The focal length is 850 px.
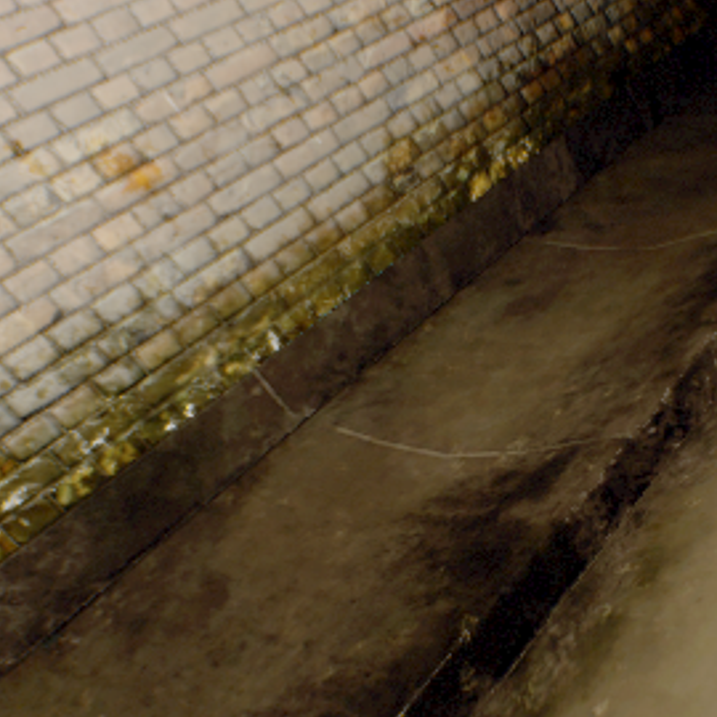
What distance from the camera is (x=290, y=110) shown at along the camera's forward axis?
345cm

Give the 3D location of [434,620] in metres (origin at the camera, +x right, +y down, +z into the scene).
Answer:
(0.16, 0.53, 1.68)

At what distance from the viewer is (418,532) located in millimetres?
2135

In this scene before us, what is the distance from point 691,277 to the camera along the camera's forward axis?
2.58m

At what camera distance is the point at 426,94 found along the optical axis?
3771 mm

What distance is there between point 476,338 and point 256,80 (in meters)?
1.28

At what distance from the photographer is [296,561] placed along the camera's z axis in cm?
234

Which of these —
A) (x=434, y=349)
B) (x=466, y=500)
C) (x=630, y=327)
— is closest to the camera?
(x=466, y=500)

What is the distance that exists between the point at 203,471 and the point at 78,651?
671 millimetres

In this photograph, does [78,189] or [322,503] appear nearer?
[322,503]

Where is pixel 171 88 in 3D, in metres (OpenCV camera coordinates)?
(-0.60, -0.91, 3.26)

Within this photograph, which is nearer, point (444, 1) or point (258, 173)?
point (258, 173)

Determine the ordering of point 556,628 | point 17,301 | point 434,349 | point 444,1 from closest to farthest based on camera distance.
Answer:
point 556,628 < point 17,301 < point 434,349 < point 444,1

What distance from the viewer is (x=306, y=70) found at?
3.53 m

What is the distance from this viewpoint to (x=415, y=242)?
3557mm

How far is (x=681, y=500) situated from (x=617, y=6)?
362cm

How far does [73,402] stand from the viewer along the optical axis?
2.84 meters

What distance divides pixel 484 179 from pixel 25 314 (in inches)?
75.9

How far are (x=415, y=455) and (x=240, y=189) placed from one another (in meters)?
1.28

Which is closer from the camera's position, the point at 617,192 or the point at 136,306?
the point at 136,306

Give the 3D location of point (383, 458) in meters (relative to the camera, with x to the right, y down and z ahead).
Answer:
(0.09, 0.31, 2.61)

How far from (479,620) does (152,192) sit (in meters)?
2.07

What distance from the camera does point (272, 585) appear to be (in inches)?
90.2
